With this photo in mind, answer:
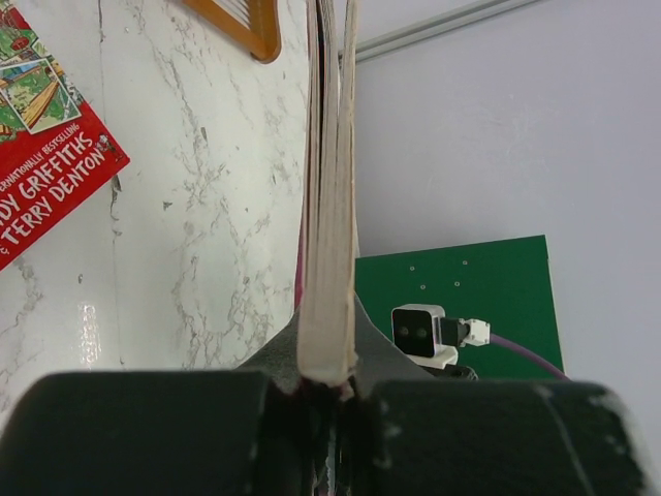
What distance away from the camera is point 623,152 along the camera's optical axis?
66.5 centimetres

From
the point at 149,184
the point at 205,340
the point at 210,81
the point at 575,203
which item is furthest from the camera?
the point at 575,203

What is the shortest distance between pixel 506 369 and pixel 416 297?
16.4cm

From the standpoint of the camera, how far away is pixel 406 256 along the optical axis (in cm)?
66.3

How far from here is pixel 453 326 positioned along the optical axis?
0.340 meters

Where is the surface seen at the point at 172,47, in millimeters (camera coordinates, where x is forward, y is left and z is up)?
(393, 160, 198)

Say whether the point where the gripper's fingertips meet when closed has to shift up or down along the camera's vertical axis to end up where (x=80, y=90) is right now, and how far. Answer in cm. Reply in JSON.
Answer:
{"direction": "up", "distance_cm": 13.8}

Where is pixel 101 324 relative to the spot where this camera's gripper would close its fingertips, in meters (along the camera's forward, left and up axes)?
(0.142, 0.169, -0.036)

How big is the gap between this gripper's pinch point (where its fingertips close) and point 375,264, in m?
0.537

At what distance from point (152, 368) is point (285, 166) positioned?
12.92 inches

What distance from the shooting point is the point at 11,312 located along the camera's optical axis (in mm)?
241

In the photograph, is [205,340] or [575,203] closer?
[205,340]

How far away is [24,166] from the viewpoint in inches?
9.46

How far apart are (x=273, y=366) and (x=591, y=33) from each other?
85.5 cm

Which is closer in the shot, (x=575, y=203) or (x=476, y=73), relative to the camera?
(x=575, y=203)

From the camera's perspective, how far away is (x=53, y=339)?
0.260 meters

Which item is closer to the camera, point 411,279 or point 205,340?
point 205,340

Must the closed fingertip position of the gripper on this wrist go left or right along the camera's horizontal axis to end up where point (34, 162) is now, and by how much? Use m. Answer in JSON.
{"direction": "left", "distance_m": 0.184}

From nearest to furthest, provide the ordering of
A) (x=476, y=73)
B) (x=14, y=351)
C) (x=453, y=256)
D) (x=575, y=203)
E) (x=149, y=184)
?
(x=14, y=351) → (x=149, y=184) → (x=453, y=256) → (x=575, y=203) → (x=476, y=73)

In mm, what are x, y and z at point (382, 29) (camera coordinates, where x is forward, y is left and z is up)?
(807, -93, 442)

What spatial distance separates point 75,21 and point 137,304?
0.726ft

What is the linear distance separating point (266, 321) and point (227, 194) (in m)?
0.153

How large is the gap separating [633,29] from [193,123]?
72.8 centimetres

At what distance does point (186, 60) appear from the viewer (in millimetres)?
409

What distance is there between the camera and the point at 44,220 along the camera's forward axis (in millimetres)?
247

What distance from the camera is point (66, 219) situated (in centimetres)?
27.8

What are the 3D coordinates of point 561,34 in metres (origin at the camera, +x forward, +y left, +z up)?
(0.707, -0.398, 0.380)
